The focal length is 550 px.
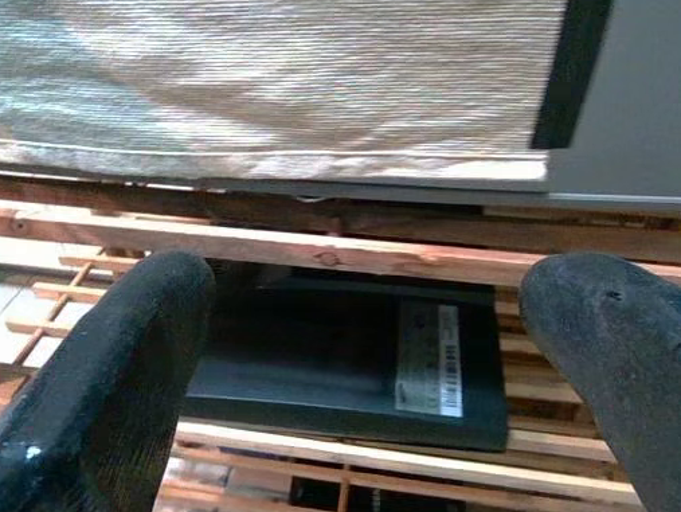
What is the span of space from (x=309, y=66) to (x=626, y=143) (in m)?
0.128

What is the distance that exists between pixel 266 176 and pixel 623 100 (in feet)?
0.486

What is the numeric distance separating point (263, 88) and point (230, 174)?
0.158ft

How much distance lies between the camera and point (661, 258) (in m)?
0.263

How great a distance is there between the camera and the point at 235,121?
226 mm

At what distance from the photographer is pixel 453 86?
20.0cm

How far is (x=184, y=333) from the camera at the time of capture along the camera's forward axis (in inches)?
3.31

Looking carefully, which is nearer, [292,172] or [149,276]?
[149,276]

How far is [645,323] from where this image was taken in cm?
7.1

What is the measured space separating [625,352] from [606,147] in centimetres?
16.2

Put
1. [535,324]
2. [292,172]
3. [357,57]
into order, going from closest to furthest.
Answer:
[535,324], [357,57], [292,172]

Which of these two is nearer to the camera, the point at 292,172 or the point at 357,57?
the point at 357,57

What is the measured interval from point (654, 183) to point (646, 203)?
0.011 meters

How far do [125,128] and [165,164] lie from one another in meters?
0.023

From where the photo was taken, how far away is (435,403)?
39.2 cm

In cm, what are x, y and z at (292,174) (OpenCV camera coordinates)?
(-2.2, -3.8, 24.2)

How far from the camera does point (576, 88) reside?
196 millimetres

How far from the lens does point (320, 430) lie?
0.406m

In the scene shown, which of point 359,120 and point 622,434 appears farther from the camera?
point 359,120

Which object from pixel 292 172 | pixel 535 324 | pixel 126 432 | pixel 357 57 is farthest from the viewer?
pixel 292 172

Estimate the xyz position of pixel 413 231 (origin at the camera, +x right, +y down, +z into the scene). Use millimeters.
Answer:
(37, -13, 274)

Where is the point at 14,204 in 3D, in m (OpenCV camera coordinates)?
(-0.184, -0.029, 0.296)

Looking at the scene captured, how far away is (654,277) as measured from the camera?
8.1 centimetres
